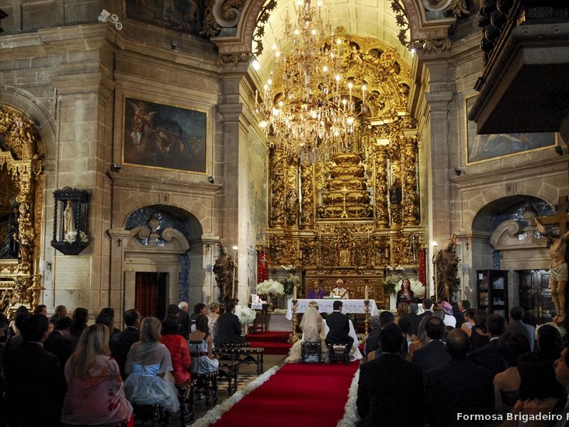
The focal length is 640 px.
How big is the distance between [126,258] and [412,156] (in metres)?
11.2

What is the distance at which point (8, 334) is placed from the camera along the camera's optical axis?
9.38 metres

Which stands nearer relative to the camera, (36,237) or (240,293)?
(36,237)

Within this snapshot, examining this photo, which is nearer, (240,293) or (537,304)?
(537,304)

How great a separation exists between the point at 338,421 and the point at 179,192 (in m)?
10.4

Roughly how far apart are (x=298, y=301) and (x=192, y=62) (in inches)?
281

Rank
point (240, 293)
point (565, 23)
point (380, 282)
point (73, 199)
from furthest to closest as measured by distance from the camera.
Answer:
point (380, 282) → point (240, 293) → point (73, 199) → point (565, 23)

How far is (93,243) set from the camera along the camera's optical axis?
15212mm

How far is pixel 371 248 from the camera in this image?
23074 millimetres

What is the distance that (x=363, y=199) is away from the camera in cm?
2385

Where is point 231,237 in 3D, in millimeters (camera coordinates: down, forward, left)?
(684, 17992, 1477)

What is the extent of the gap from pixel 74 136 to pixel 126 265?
3548 millimetres

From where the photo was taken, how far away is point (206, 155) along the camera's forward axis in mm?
17871

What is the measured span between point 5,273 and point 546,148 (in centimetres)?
1270

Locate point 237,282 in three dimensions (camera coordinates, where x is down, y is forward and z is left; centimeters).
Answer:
(196, 1818, 132)

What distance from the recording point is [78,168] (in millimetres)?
15330

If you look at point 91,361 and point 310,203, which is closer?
point 91,361

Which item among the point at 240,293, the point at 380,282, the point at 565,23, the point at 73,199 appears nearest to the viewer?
the point at 565,23

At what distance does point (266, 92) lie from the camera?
16.0m

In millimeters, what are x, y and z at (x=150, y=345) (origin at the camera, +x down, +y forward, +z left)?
(1338, 6489, 1349)

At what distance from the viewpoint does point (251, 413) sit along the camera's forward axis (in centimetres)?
838

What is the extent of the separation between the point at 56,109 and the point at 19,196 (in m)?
2.29

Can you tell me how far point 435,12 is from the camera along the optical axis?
17026mm
